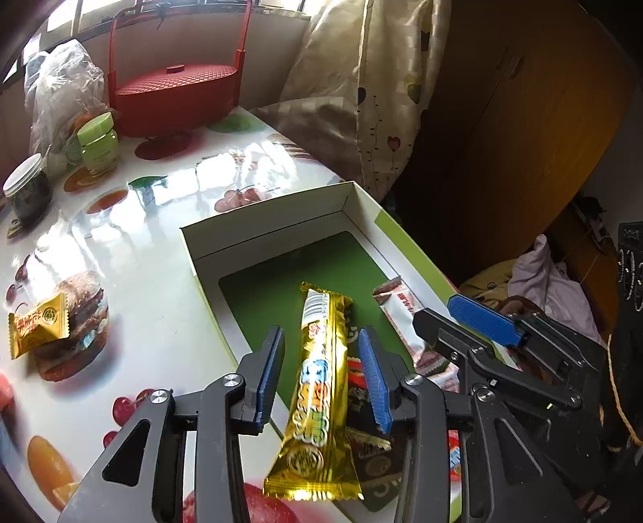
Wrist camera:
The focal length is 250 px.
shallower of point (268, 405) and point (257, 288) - Point (268, 405).
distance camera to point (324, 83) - 0.517 metres.
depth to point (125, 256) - 0.151 metres.
